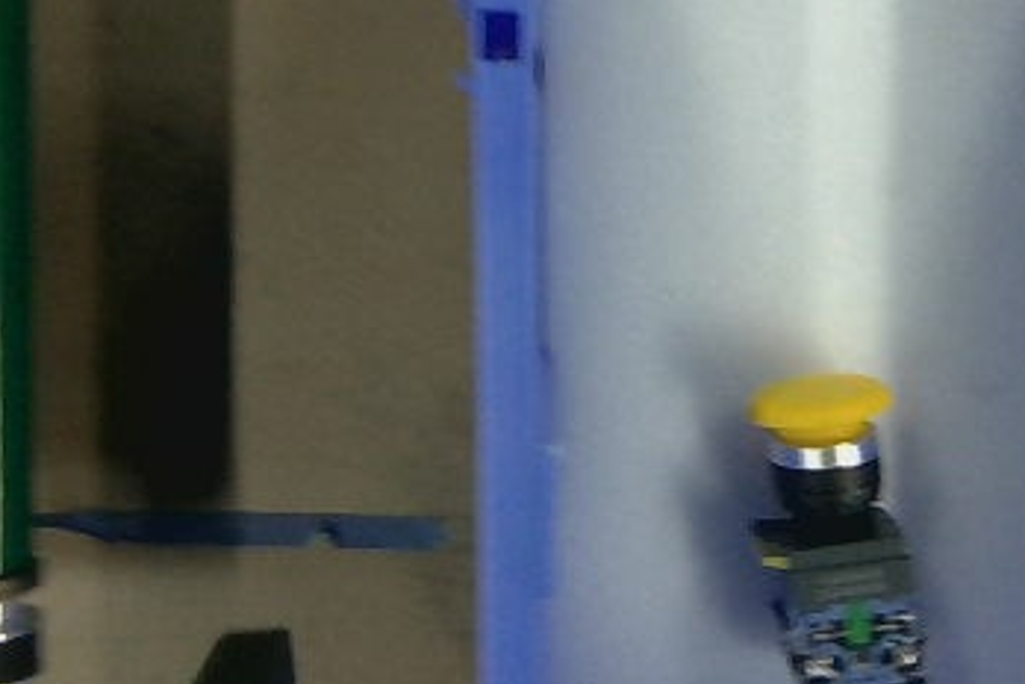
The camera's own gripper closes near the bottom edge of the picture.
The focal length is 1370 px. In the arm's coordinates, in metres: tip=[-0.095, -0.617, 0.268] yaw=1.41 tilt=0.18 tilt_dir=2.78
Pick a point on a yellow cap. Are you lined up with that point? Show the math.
Yellow cap: at (817, 411)
Spot straight below the gripper: (621, 411)
Gap right in the picture: about 0.055 m
Gap up in the picture: about 0.001 m
Picture right, in the arm's axes = (cos(yaw), sin(yaw)) = (cos(1.41), sin(1.41)) = (0.160, 0.987)
Picture up, in the arm's axes = (-sin(yaw), cos(yaw)) = (-0.987, 0.160)
Move = gap right * picture right + gap up * picture up = 0.055 * (0.160, 0.987) + 0.001 * (-0.987, 0.160) = (0.008, 0.054) m
Target = tip + move = (-0.095, -0.617) + (0.008, 0.054) = (-0.087, -0.563) m
Length of the move = sqrt(0.008^2 + 0.054^2) = 0.055 m
Lined up (within 0.02 m)? 0.055 >= 0.02, so no
